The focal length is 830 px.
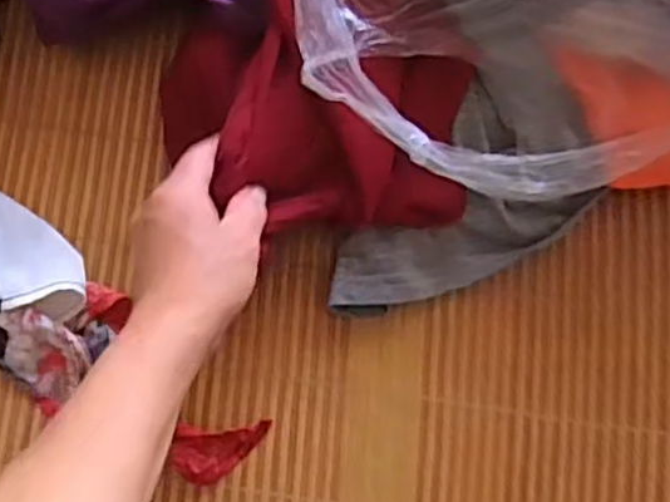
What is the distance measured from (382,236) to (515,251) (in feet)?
0.256

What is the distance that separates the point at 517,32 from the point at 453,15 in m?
0.038

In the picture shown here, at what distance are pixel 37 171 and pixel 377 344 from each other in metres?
0.230

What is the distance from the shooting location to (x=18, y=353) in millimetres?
466

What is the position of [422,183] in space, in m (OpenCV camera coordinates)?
(0.048, -0.039, 0.483)

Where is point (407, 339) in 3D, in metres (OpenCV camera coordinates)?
(0.039, 0.049, 0.500)

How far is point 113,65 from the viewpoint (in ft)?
1.666

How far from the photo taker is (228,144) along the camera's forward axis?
16.96 inches

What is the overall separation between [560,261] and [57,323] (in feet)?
0.967

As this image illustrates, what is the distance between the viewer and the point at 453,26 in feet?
1.571

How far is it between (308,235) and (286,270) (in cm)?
2.4

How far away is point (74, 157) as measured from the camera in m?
0.502

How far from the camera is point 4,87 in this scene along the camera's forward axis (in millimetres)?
496

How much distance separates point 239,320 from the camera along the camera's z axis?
493 mm

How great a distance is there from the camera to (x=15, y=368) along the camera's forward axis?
46.8 centimetres

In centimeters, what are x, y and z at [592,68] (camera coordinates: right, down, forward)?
(14.1, -10.3, 48.0)

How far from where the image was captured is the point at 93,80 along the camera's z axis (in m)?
0.506

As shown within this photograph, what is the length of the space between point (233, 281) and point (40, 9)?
20.8cm
